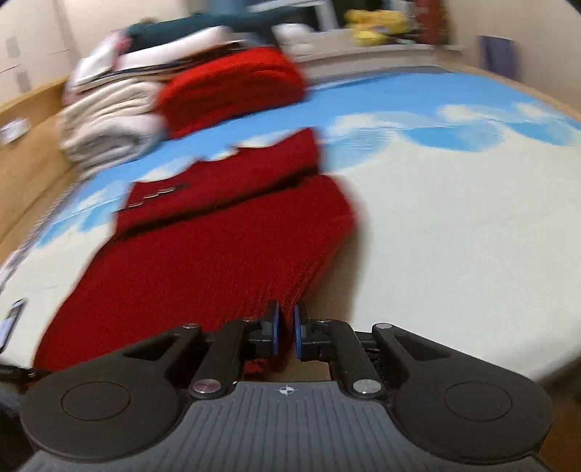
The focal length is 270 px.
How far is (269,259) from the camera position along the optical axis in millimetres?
280

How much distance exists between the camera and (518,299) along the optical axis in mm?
196

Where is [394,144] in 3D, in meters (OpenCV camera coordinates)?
(0.211, -0.202, 0.489)

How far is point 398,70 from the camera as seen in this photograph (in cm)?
108.8

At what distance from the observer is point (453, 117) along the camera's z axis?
1.802ft

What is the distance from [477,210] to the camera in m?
0.300

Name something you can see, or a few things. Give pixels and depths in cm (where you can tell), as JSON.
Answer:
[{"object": "folded red garment", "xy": [232, 86], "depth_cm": 84.6}, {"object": "phone", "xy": [11, 320]}, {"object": "sweater", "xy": [203, 261], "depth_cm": 30.7}]

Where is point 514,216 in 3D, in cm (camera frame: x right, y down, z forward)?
(30.5, -4.0, 27.2)

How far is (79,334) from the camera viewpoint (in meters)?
0.262

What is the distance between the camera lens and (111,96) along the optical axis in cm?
84.9

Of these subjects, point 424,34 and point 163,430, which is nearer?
point 163,430

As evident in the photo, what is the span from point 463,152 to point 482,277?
30.7 centimetres

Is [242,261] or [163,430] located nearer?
[163,430]

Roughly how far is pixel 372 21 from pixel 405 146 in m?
1.296

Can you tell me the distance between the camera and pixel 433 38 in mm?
1019

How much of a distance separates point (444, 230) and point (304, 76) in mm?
859

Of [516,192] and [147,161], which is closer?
[516,192]

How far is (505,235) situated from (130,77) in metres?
1.315
